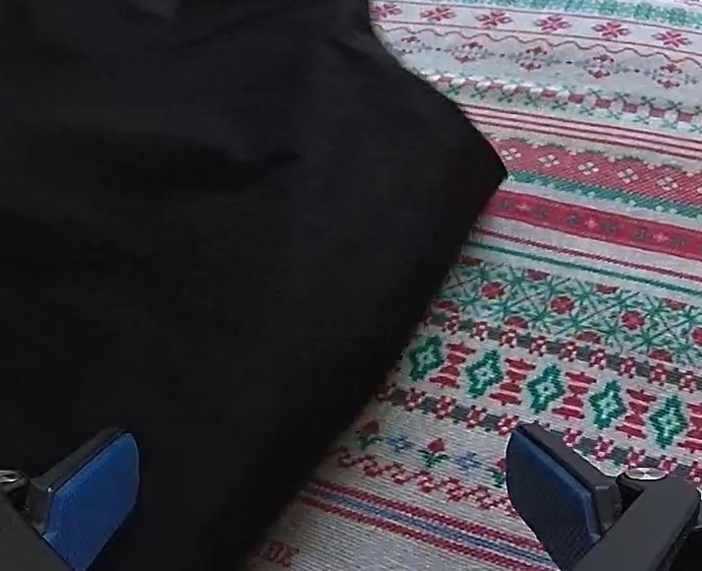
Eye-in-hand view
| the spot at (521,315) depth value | 210 mm |
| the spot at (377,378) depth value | 196 mm |
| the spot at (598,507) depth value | 96 mm |
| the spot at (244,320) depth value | 195 mm |
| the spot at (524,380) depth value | 195 mm |
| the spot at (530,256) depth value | 225 mm |
